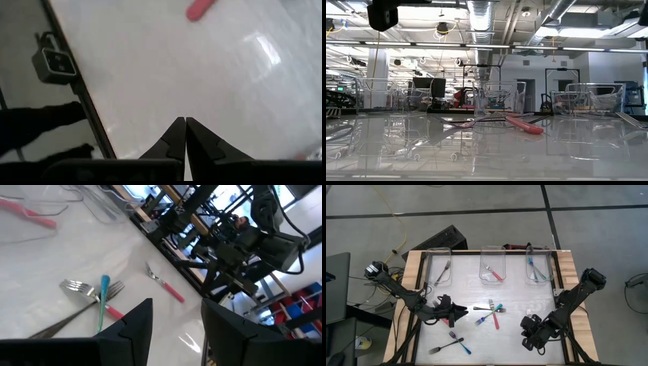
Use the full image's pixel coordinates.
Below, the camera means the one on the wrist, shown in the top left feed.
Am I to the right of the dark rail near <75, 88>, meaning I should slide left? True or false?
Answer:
True.
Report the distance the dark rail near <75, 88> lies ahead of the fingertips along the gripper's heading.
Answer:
It's 6.8 in.
